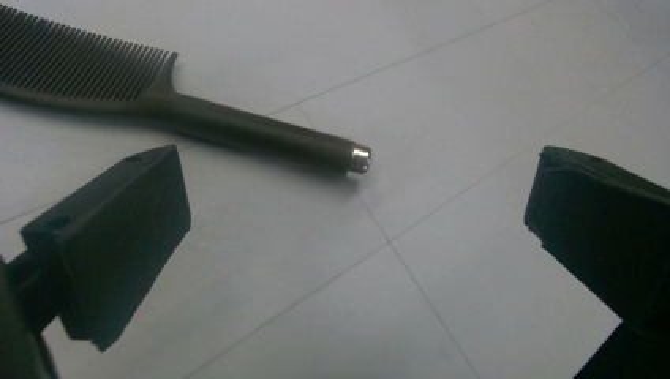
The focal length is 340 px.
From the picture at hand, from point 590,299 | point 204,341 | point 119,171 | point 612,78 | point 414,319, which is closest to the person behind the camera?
point 119,171

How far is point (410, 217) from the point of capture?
7.34 inches

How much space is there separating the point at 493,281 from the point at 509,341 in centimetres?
3.0

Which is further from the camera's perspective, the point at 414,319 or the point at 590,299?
the point at 590,299

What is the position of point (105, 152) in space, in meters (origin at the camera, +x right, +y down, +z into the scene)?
(-0.109, -0.018, 0.162)

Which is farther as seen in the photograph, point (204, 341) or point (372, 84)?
point (372, 84)

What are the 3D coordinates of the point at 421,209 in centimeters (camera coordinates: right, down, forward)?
(4.7, 1.1, 18.9)

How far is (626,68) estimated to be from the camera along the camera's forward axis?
27.9 centimetres

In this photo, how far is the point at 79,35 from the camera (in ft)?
0.582

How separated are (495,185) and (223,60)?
176 mm

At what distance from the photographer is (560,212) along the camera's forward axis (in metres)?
0.078

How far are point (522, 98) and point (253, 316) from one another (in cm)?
22.4

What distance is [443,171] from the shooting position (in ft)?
0.663

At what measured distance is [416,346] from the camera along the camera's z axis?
0.162 m

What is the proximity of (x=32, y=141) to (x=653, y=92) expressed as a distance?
1.369ft

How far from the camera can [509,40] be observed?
0.849 ft

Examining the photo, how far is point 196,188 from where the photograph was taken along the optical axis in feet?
0.542
